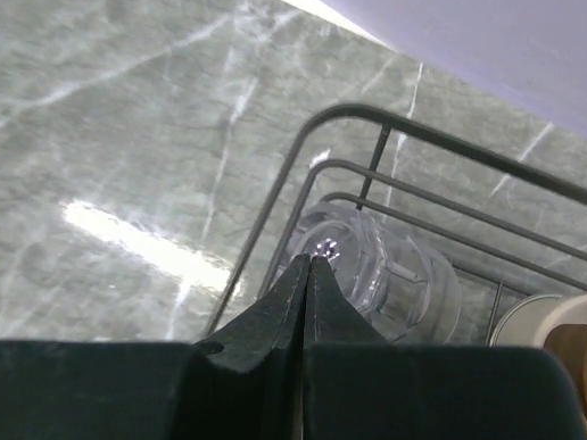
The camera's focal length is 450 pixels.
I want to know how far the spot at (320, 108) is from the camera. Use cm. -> The camera is 27.3 cm from the spot at (320, 108).
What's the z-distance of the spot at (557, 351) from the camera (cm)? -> Roughly 17.3 cm from the viewpoint.
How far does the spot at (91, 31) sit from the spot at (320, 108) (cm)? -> My estimate is 14.7 cm.
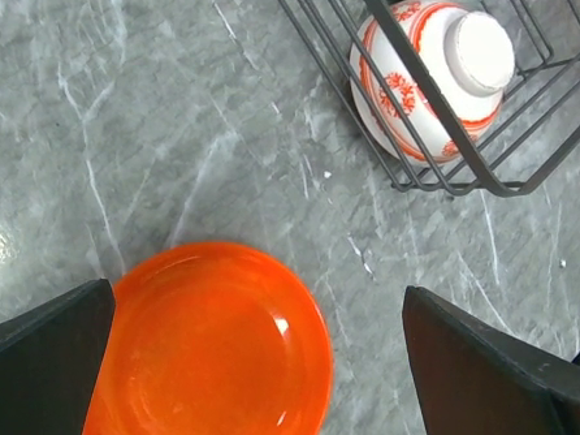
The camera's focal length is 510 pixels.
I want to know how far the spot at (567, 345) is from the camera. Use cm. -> The camera is 43.9 cm from the spot at (567, 345).
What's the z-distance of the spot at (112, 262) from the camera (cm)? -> Roughly 27.9 cm from the viewpoint.
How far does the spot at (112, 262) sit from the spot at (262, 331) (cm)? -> My estimate is 9.7 cm.
